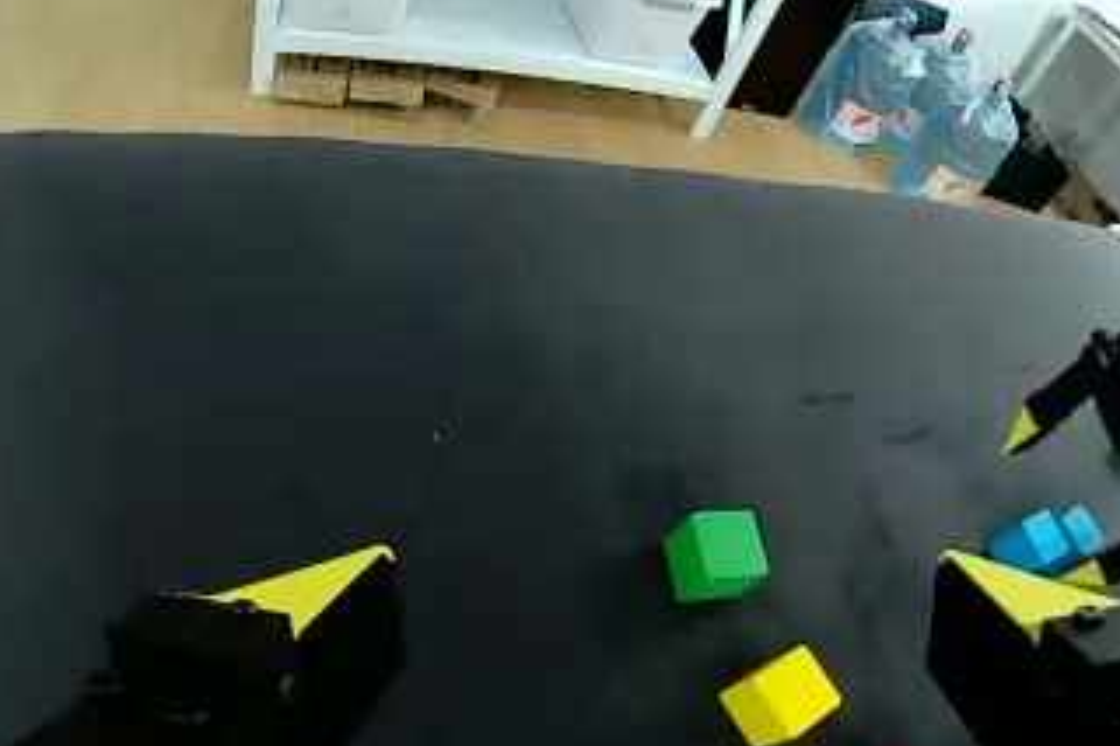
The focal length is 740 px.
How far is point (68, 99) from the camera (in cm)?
115.1
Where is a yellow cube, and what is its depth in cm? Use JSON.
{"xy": [782, 698], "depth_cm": 24.9}
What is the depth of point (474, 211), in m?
0.394
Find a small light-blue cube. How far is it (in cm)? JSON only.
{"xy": [1030, 548], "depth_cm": 35.7}
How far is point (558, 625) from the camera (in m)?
0.267
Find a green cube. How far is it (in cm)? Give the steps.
Position in the image: (719, 558)
Edge pixels: (670, 556), (764, 556)
Span in pixels = 764 - 670 = 94 px
Physical span ~ 3.9 cm
Distance = focal length * physical span / span in pixels = 740 * 3.9 / 94 = 30.7 cm
